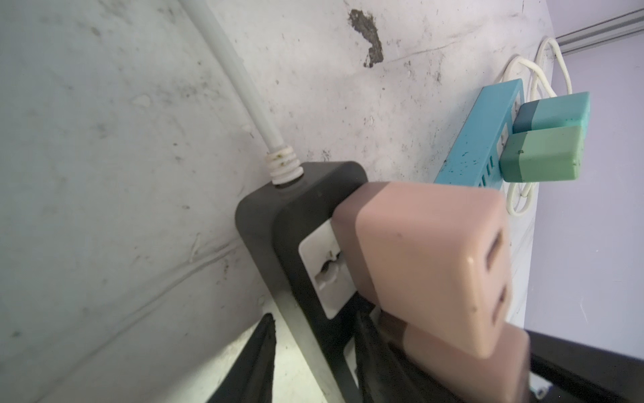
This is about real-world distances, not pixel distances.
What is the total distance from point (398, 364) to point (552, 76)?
0.725 metres

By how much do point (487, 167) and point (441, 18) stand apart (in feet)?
0.393

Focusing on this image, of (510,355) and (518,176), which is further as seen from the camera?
(518,176)

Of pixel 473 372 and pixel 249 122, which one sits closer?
pixel 473 372

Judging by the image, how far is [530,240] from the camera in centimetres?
47.8

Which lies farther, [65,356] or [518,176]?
[518,176]

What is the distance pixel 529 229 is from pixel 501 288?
558 millimetres

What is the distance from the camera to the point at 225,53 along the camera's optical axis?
0.086 metres

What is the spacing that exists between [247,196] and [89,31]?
0.064 metres

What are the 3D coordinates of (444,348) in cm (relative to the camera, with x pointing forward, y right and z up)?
(7.6, 4.3, -4.8)

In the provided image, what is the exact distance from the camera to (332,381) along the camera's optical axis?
9.6 centimetres

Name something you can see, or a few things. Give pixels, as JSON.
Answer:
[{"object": "white cord", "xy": [244, 87]}]

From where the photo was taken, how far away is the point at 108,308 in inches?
2.79

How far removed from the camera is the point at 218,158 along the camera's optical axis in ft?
0.287

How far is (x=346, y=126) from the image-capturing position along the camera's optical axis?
0.127 metres

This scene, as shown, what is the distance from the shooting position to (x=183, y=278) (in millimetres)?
83

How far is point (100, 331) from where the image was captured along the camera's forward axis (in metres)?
0.070

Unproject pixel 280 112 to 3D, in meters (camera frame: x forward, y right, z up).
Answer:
(0.102, -0.017, 0.036)
